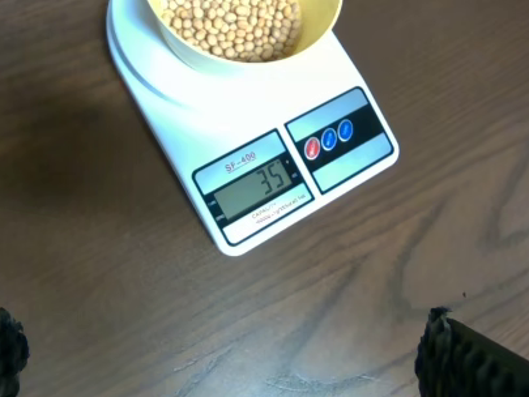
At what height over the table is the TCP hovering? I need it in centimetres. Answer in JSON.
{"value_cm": 18.7}

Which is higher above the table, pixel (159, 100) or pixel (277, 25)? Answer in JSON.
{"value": "pixel (277, 25)"}

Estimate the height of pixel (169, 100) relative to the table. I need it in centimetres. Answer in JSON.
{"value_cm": 2.6}

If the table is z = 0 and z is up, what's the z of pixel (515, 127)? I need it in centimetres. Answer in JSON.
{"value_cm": 0.0}

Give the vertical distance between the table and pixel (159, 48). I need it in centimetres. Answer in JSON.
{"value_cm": 4.1}

